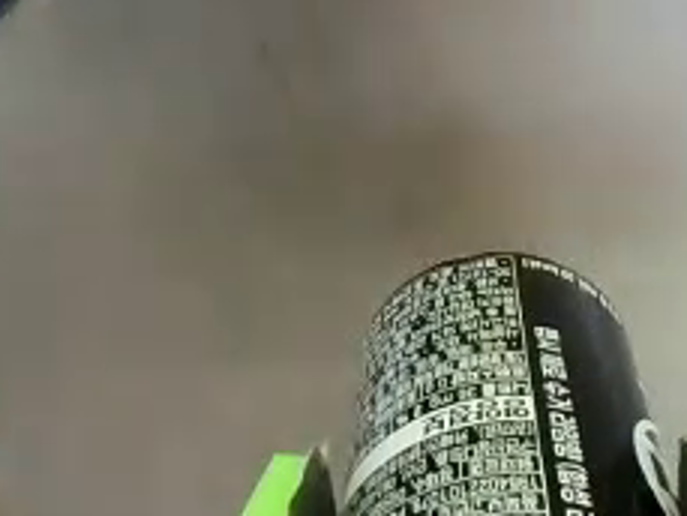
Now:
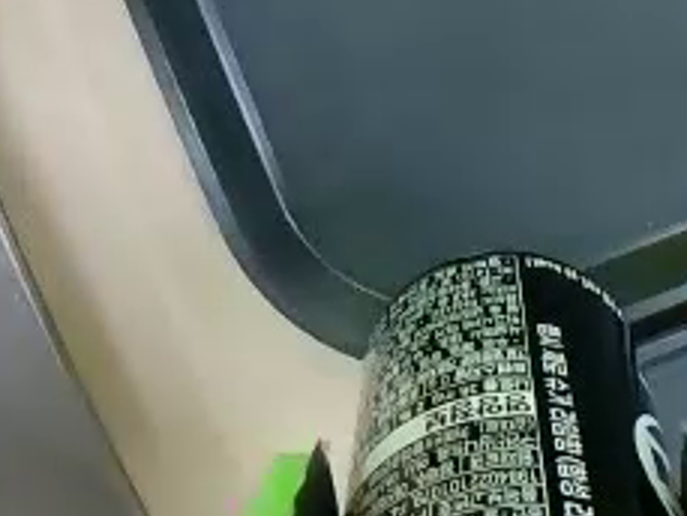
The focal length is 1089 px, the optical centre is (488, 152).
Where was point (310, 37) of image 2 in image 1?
out of view
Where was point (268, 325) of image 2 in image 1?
out of view
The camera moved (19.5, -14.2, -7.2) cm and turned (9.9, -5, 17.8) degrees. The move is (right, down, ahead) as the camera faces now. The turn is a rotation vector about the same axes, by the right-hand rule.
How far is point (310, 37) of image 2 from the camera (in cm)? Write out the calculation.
Match in image 1: out of view, so can't triangulate
Depth by eye ~ 26.6 cm
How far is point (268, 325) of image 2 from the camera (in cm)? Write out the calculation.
Match in image 1: out of view, so can't triangulate
Depth by eye ~ 28.3 cm
